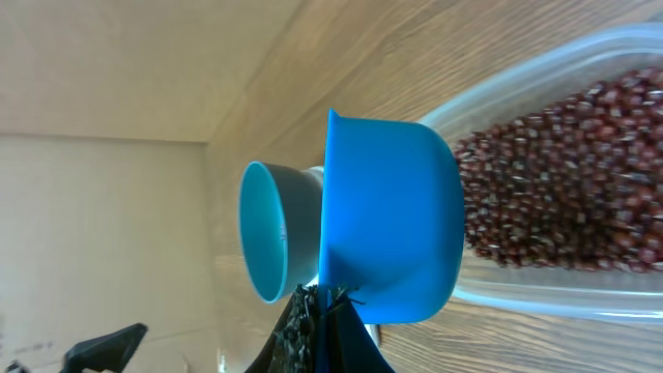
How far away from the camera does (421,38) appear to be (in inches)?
12.27

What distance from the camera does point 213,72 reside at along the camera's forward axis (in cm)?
69.6

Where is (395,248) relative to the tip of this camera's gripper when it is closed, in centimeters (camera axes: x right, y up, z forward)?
(2.0, 1.6, 0.7)

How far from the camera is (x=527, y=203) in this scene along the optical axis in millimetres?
194

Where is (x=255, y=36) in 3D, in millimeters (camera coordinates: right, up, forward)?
(-129, 262, 592)

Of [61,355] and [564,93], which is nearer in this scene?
[564,93]

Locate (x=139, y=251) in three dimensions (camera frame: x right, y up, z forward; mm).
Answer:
(-578, -203, 1019)

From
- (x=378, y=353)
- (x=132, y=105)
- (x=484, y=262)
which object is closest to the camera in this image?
(x=378, y=353)

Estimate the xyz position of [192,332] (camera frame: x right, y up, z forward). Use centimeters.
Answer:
(-43.7, -47.2, 106.9)

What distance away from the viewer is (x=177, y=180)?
110.3 cm

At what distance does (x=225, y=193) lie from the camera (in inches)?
37.34

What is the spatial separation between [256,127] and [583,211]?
63.1cm

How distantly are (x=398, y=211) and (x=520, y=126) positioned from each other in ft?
0.436

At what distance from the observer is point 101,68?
63.6cm

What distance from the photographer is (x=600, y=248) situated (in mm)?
165

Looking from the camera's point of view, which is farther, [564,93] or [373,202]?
[564,93]

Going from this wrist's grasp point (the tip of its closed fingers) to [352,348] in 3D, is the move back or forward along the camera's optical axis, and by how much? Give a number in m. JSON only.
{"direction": "back", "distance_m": 0.033}

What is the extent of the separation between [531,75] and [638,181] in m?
0.067

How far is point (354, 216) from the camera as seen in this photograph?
101 millimetres

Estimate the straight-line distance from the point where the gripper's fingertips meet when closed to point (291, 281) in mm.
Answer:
270

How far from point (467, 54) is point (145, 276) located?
3.527 ft

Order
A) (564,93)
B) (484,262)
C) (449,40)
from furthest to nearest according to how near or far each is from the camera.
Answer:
(449,40) → (484,262) → (564,93)

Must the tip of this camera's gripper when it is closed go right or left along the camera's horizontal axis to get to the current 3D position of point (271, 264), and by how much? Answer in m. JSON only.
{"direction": "left", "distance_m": 0.078}

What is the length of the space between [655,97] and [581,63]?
0.034 m

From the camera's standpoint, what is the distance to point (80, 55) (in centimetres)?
58.9

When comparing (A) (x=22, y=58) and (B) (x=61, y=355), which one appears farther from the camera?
(B) (x=61, y=355)

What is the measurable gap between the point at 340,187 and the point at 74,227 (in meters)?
1.112
